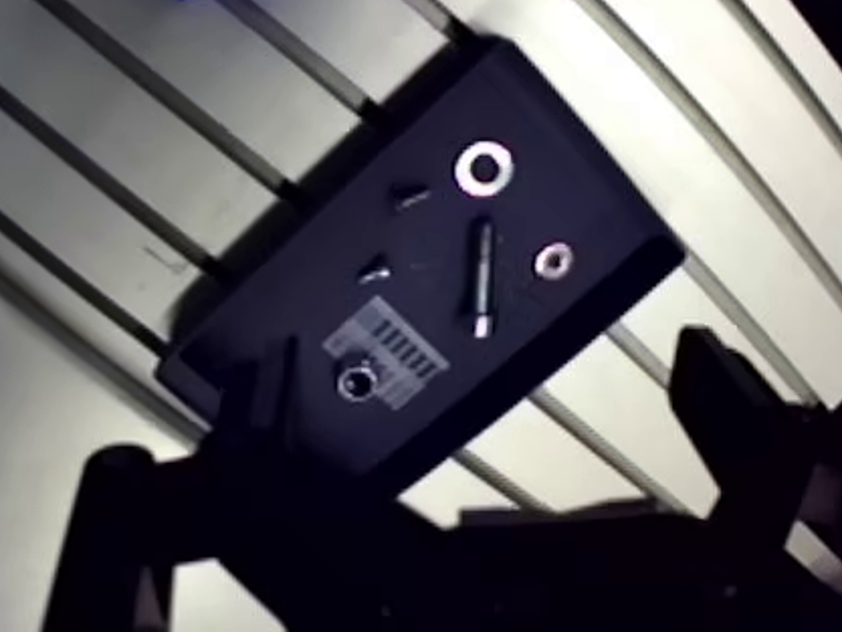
need width of the small washer @ (483, 188)
A) 1.0 inches B) 3.9 inches C) 2.0 inches
A)

